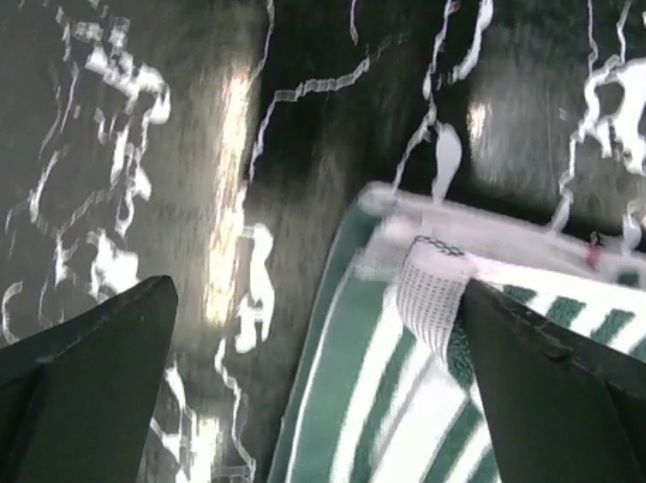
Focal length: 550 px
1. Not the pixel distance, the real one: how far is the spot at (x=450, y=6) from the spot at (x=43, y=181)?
about 0.152 metres
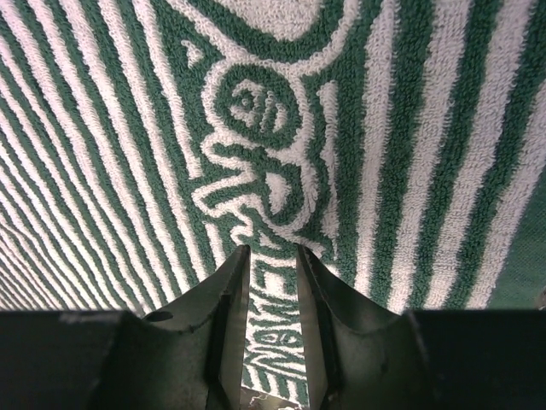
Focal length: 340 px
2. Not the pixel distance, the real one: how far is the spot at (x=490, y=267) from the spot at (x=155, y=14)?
about 0.159 metres
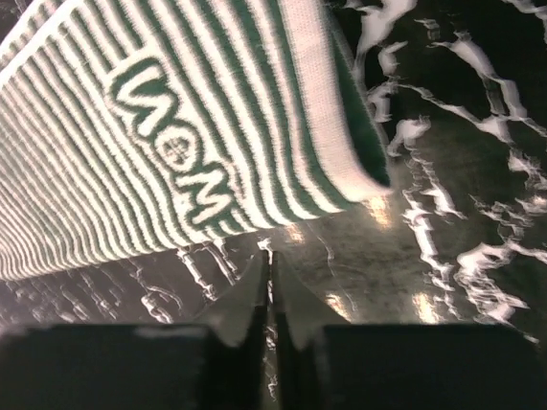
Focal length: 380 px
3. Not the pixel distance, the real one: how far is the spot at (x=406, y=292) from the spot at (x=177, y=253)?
about 0.181 metres
